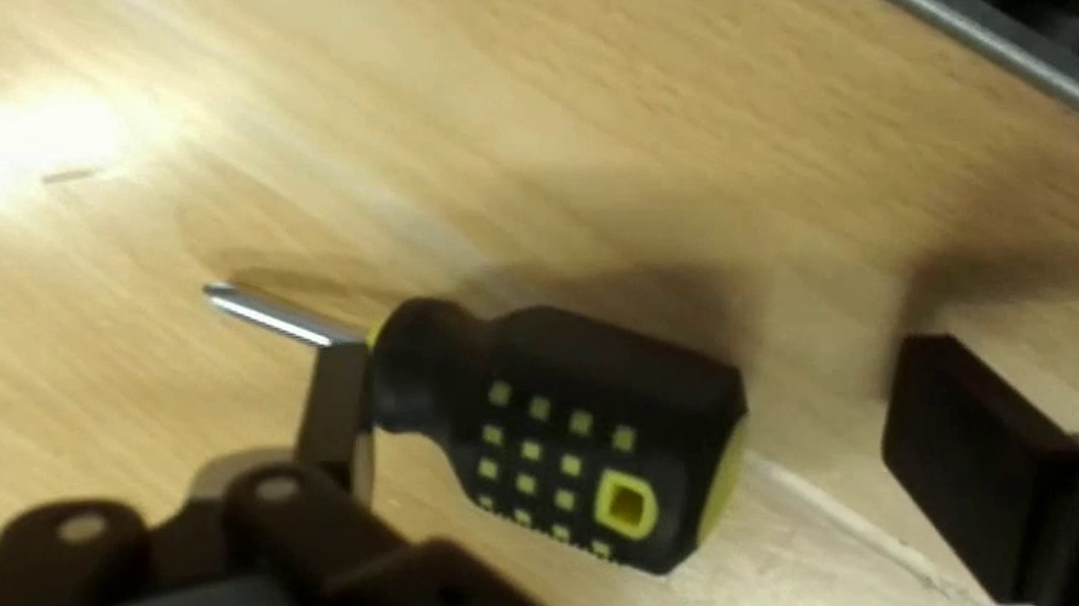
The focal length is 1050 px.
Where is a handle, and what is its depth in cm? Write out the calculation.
Position in the image: (580, 442)
Opposite edges: (515, 522), (584, 315)
Apparent size = √((584 - 515)² + (522 - 315)²) = 218 px
True size ≈ 3.4 cm
Distance from the camera = focal length · true size / apparent size = 1050 · 3.4 / 218 = 16.4 cm
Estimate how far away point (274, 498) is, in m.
0.112
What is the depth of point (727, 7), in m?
0.152
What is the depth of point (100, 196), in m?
0.200
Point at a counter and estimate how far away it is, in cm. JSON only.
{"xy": [424, 87], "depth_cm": 17.1}
